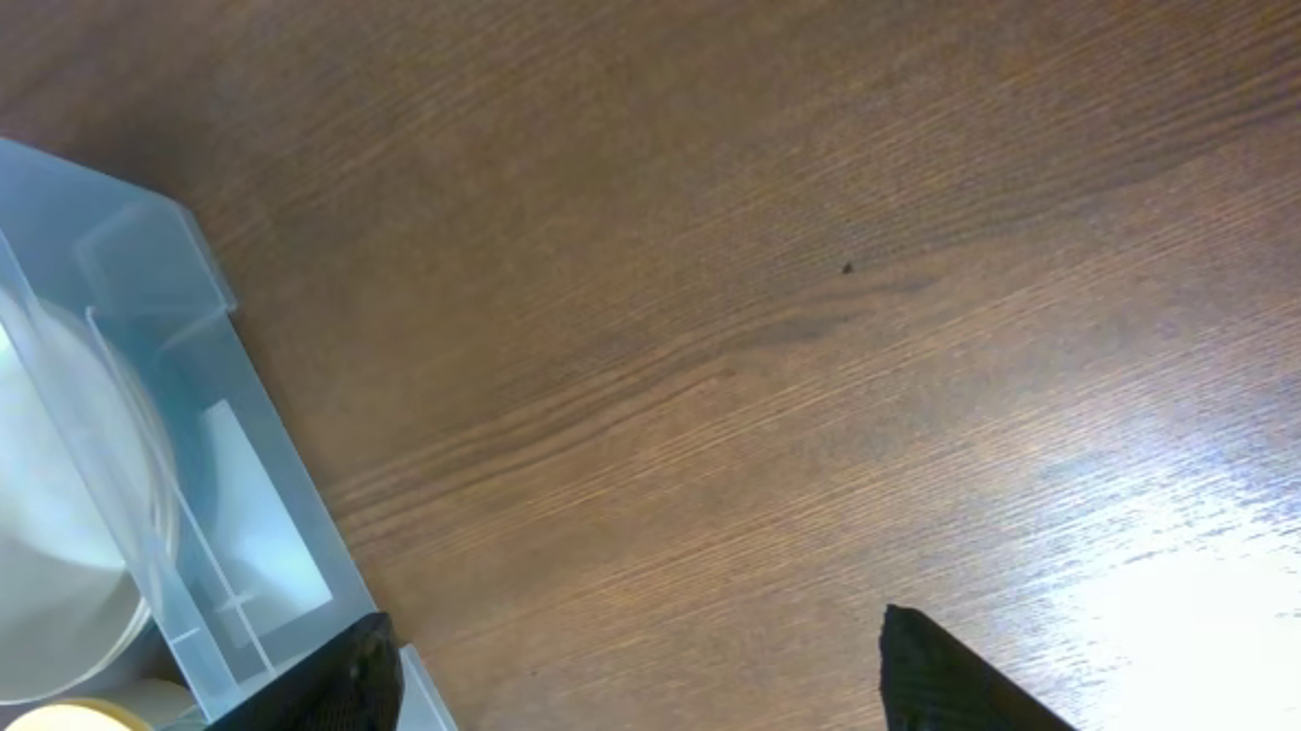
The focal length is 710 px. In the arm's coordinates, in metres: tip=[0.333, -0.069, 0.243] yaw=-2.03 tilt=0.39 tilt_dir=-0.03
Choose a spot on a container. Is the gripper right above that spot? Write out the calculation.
Container: at (73, 244)
Where the gripper would land: (715, 427)
Gap right in the picture ≈ -0.262 m
Gap up in the picture ≈ 0.080 m
Picture right, in the arm's axes = (cos(yaw), sin(yaw)) = (cos(-2.03), sin(-2.03)) = (-0.443, -0.896)
Picture up, in the arm's axes = (-sin(yaw), cos(yaw)) = (0.896, -0.443)
Move = gap right × picture right + gap up × picture up = -0.262 × (-0.443, -0.896) + 0.080 × (0.896, -0.443) = (0.188, 0.199) m
Target = tip + move = (0.333, -0.069) + (0.188, 0.199) = (0.521, 0.130) m
Distance to move = √(0.188² + 0.199²) = 0.274 m
Lined up (within 0.02 m)? 0.274 ≥ 0.02, so no
